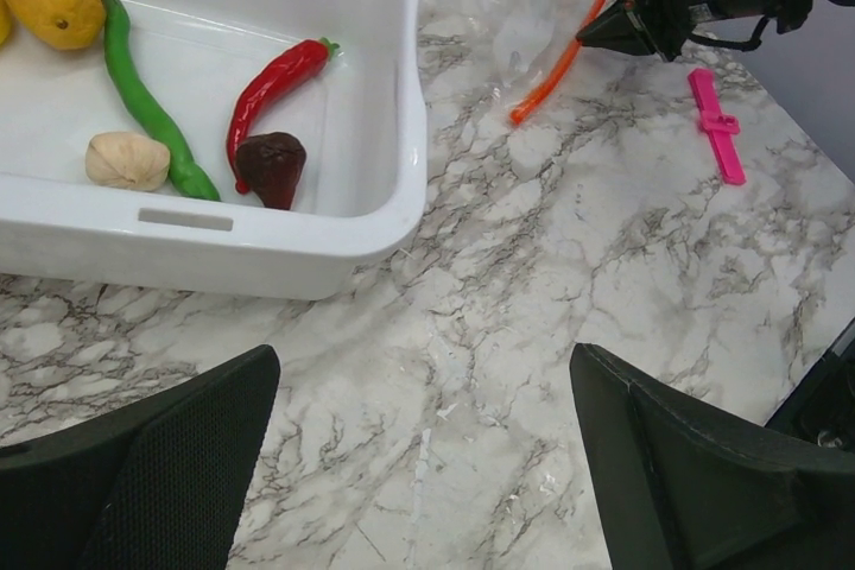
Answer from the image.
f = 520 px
Could you work out how far sideways the hand has to go to line up with the white tub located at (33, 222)? Give it in cm. Positive means left. -> +15.8
if the hand moves 3 cm straight ahead, does it still fall short of the white tub -> yes
left or right for the red chili -> left
How far forward of the tool tip is the red chili, along the tool axis? Give it in cm. -> 33.5
